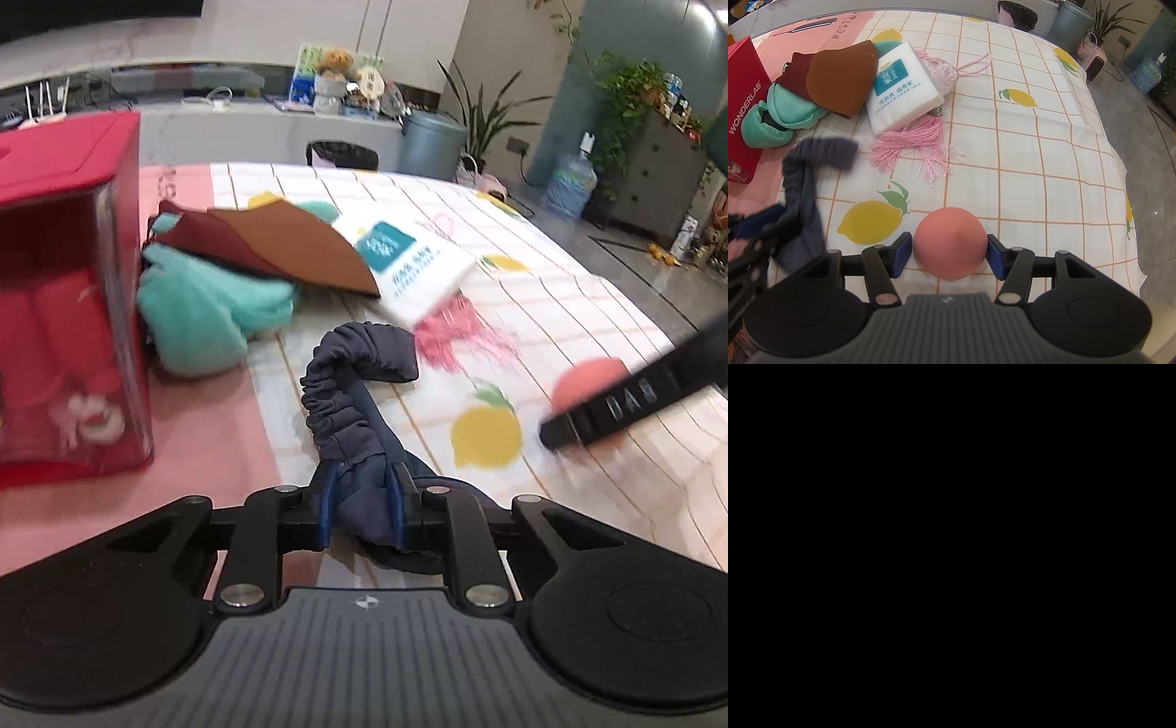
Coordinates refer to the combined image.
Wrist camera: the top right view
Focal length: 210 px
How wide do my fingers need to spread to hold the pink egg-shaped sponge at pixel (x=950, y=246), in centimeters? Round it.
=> Just about 5 centimeters.
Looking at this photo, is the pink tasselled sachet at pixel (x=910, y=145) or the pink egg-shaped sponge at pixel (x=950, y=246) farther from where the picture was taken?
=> The pink tasselled sachet is the farther one.
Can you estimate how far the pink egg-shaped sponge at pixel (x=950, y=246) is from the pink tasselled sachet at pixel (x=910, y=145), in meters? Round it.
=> 0.11 meters or so.
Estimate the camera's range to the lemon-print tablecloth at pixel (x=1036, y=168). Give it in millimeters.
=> The lemon-print tablecloth at pixel (x=1036, y=168) sits about 200 millimeters away.
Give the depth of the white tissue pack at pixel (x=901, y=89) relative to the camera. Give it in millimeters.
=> Depth: 175 millimeters.
